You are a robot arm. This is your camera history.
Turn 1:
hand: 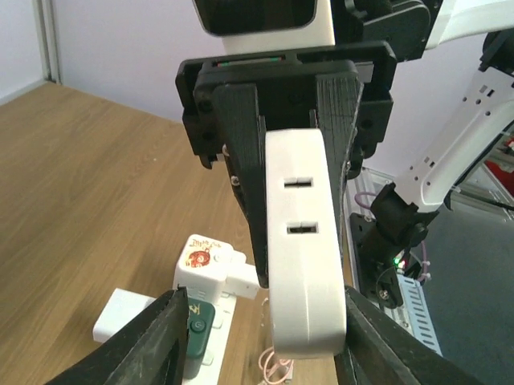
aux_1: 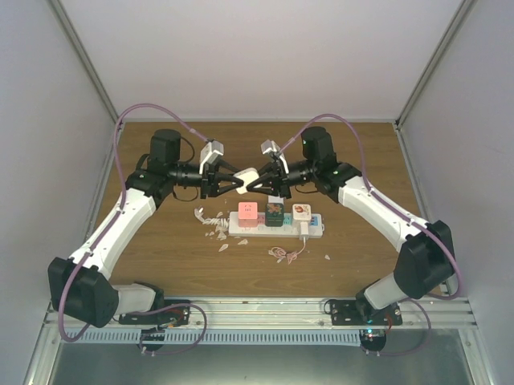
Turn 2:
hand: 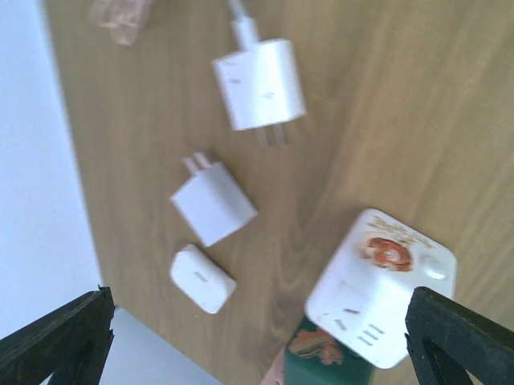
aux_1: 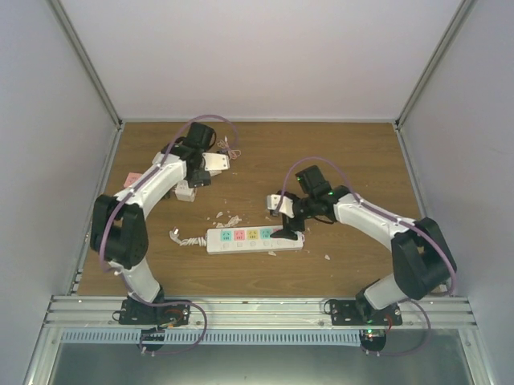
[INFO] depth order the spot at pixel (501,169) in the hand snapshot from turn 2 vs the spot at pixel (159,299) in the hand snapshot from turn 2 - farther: The spot at pixel (159,299) in the hand snapshot from turn 2
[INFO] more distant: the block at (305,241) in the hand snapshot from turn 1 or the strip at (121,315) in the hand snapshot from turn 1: The strip
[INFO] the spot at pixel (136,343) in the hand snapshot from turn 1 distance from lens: 65 mm
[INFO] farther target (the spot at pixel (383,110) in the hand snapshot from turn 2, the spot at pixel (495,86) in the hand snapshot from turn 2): The spot at pixel (383,110) in the hand snapshot from turn 2
